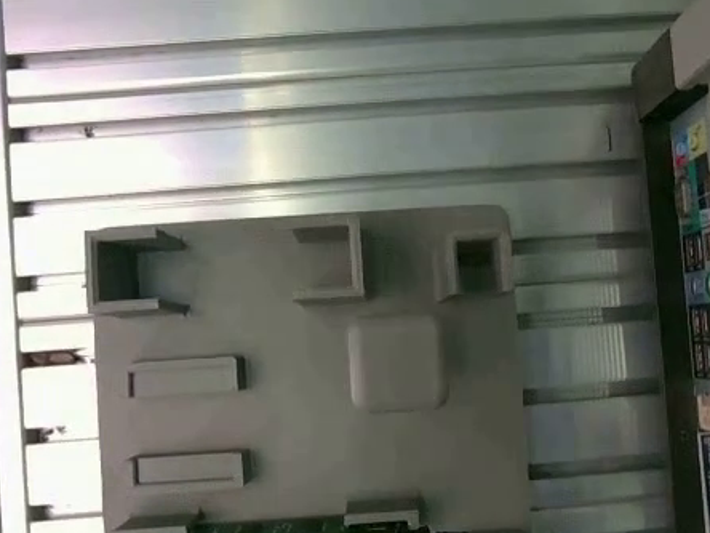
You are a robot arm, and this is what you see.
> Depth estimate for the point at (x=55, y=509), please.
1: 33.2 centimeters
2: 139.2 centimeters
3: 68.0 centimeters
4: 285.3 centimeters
1: 33.2 centimeters
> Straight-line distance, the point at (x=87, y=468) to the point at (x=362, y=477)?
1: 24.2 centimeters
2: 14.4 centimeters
2: 14.4 centimeters
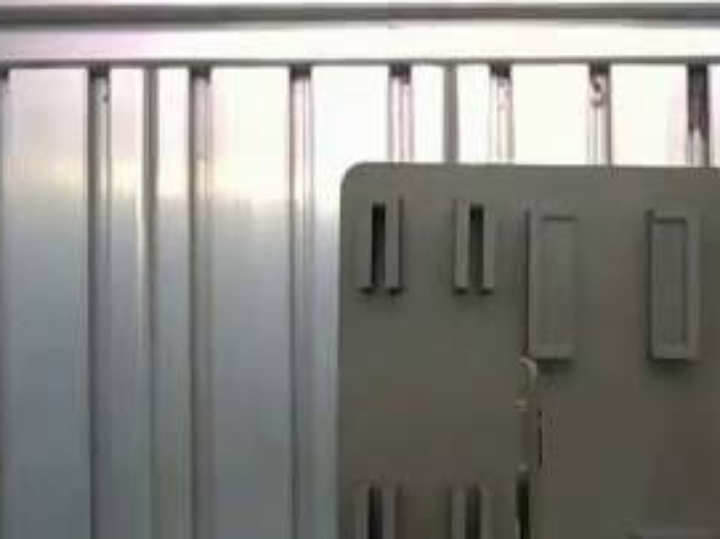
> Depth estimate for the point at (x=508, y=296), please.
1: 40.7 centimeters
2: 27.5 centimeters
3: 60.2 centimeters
1: 40.7 centimeters
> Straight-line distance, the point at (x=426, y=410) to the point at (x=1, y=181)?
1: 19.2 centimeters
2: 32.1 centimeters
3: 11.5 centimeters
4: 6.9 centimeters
1: 19.2 centimeters
